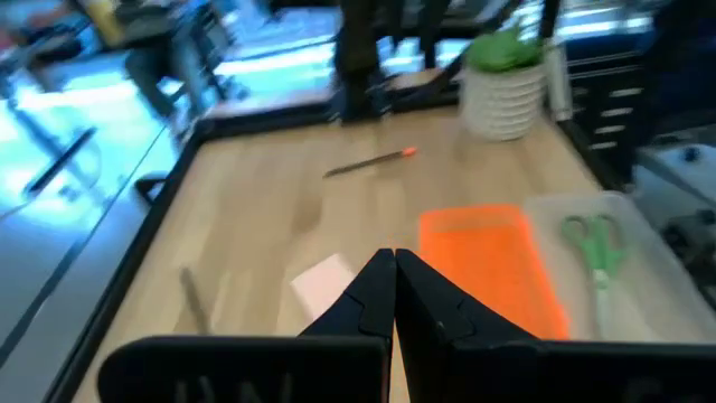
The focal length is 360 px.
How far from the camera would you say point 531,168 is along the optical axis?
1.933 feet

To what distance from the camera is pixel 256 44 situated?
319.6 cm

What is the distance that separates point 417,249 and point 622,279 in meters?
0.25

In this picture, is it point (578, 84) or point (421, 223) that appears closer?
point (421, 223)

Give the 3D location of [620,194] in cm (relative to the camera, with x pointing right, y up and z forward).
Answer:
(34.7, 1.5, 48.1)

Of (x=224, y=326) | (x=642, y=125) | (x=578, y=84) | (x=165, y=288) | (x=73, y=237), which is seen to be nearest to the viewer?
(x=224, y=326)

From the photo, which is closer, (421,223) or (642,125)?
(421,223)

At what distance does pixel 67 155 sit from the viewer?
269.4 centimetres

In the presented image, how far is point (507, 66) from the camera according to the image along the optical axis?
559mm

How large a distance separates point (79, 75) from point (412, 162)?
3725 millimetres

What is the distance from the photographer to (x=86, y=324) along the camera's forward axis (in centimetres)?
48.2

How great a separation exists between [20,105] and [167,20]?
157.6cm

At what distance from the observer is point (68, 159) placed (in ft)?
8.78

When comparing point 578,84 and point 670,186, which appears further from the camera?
point 670,186

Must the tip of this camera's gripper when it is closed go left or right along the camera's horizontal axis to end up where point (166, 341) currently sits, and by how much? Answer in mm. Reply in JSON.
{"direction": "left", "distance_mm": 29}

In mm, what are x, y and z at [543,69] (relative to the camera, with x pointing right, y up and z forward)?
(290, 215, 573)

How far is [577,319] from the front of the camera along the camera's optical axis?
0.40m

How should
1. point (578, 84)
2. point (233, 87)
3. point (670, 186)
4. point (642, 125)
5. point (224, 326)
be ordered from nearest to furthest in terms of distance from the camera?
point (224, 326) < point (578, 84) < point (642, 125) < point (670, 186) < point (233, 87)

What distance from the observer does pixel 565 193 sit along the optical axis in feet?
1.77

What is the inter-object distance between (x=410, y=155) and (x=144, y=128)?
9.462ft

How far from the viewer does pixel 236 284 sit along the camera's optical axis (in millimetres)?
513

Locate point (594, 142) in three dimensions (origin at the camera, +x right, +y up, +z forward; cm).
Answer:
(52.8, 14.1, 81.3)

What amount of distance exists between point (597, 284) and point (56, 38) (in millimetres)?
2556

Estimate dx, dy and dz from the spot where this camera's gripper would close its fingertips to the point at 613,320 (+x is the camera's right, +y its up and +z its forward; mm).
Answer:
(266, -107, 282)

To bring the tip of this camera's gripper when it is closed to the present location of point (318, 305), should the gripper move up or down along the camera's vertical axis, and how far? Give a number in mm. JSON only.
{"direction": "down", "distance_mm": 109}

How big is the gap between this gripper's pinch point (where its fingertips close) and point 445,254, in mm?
398

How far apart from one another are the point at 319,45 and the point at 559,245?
325.8 centimetres
